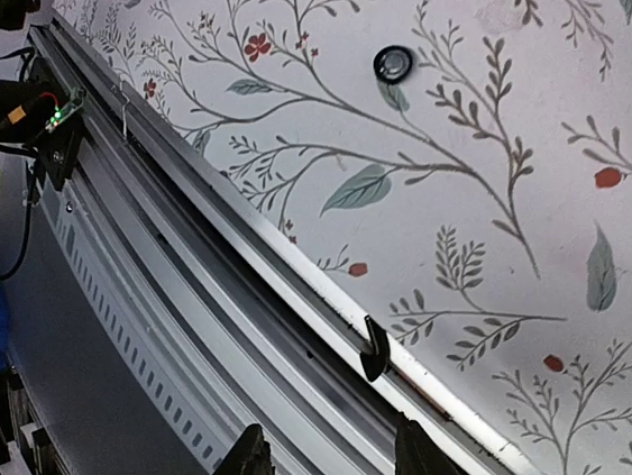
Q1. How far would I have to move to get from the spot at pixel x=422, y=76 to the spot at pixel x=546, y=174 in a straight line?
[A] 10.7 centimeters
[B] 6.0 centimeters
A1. [B] 6.0 centimeters

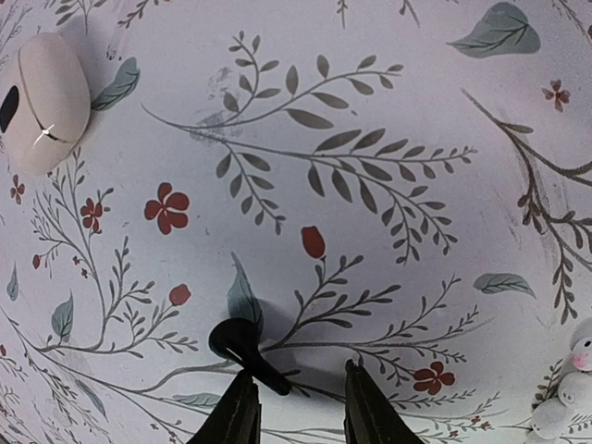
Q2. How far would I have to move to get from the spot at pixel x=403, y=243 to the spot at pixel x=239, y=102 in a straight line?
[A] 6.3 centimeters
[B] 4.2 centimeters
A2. [A] 6.3 centimeters

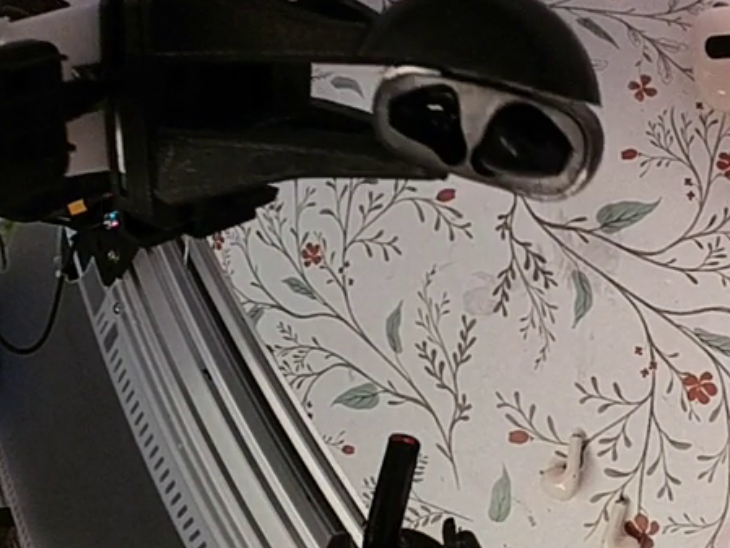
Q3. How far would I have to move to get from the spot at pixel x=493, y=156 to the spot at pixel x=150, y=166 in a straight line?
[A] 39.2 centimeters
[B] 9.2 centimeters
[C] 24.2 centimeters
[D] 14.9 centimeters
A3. [B] 9.2 centimeters

